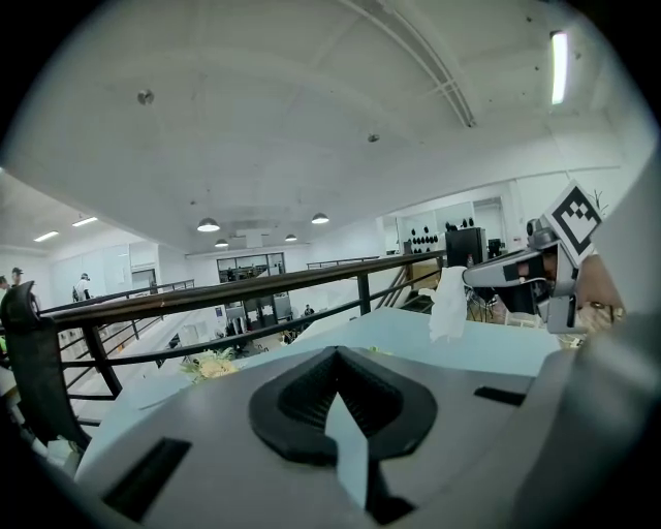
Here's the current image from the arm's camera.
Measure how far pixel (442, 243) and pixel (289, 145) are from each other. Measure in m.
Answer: Approx. 4.74 meters.
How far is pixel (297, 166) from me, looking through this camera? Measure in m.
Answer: Approx. 3.28 meters.
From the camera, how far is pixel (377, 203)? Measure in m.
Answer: Approx. 3.91 meters.
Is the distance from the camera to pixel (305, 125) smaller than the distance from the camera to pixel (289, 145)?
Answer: Yes.
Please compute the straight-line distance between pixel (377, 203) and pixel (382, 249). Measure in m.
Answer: Approx. 1.30 meters.
